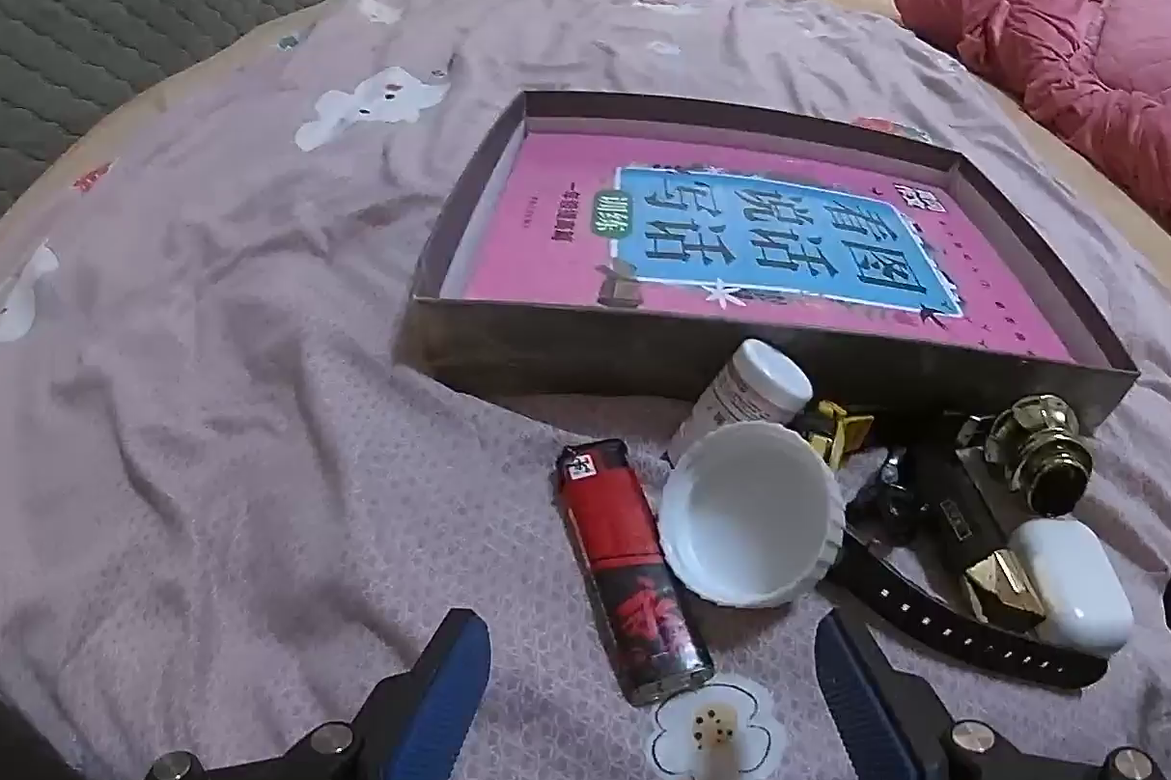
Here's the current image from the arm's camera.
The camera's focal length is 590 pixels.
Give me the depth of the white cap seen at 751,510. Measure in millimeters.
167 millimeters
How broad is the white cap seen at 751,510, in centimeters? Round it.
5 centimeters
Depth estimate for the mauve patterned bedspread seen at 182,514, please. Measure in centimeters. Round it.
15 centimeters
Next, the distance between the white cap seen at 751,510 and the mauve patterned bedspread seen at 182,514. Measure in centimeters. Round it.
18 centimeters
